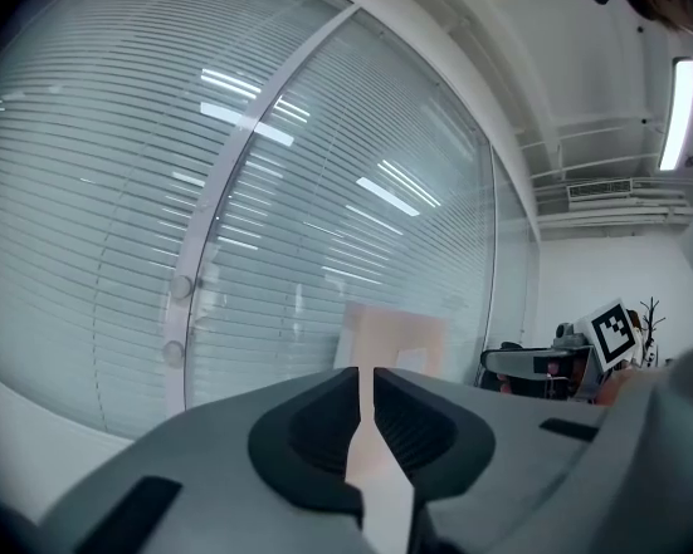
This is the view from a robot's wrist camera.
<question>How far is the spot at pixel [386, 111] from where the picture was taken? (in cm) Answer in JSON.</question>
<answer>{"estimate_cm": 46.3}</answer>
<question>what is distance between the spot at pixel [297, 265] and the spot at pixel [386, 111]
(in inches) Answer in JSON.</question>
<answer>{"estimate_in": 21.4}</answer>
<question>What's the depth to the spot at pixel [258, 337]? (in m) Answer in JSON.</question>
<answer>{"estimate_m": 0.316}</answer>
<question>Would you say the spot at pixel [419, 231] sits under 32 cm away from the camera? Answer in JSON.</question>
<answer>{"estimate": false}</answer>
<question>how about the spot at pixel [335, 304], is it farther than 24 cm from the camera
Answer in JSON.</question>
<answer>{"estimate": true}</answer>
